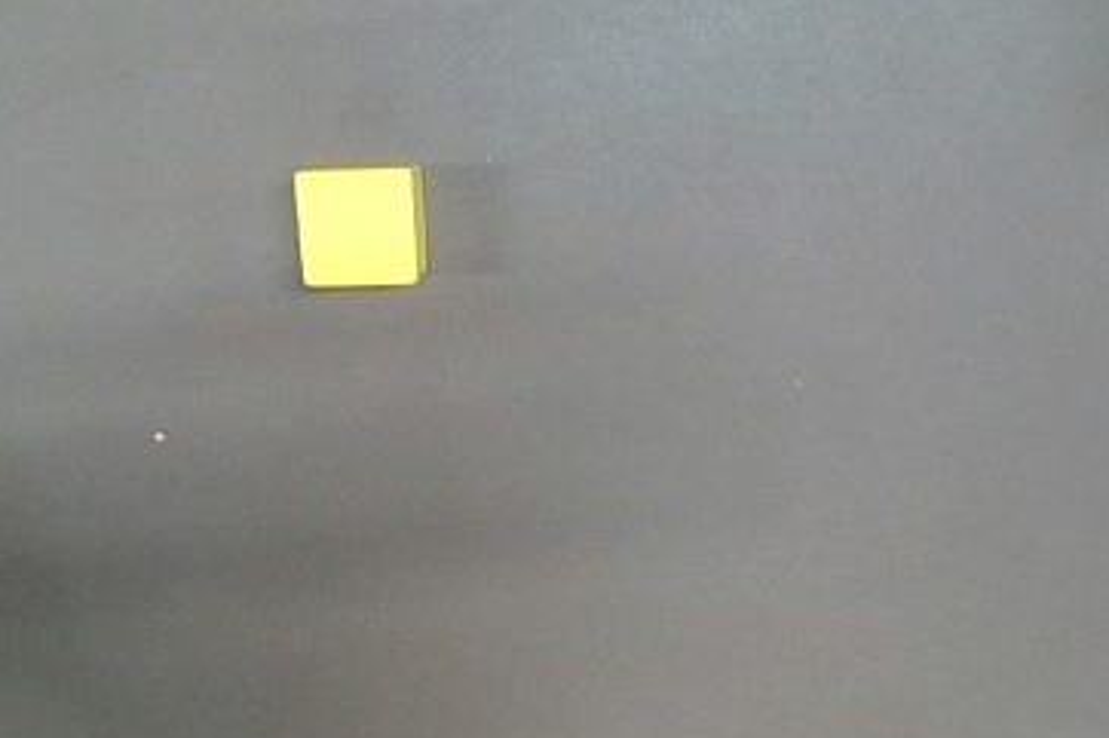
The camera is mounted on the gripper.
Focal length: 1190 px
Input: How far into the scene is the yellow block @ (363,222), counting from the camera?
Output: 49.8 cm
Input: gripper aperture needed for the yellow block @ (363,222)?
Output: 5.2 cm
